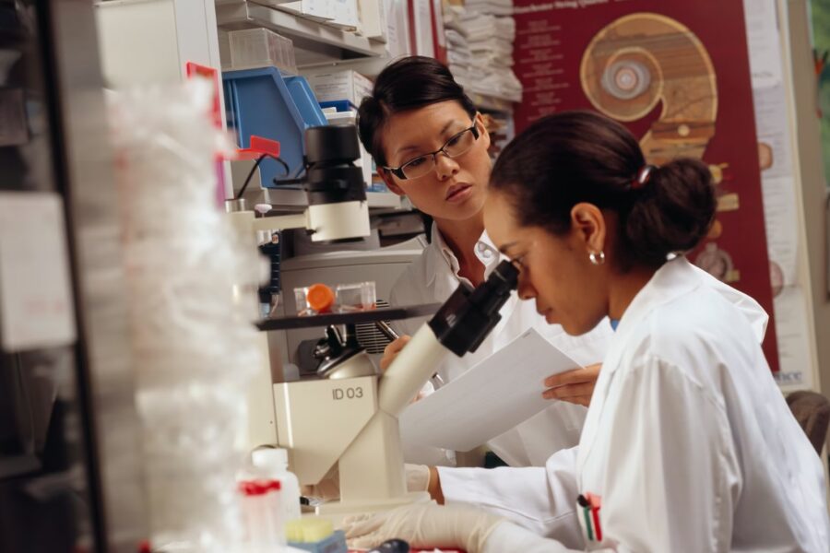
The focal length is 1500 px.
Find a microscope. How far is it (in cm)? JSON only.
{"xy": [346, 370], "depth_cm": 158.0}
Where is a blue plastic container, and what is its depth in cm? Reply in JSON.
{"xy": [271, 115], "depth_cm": 228.4}
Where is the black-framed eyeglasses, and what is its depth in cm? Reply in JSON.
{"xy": [431, 158], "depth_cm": 227.5}
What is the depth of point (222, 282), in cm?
114.6
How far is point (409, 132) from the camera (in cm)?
228.2
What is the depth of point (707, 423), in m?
1.535
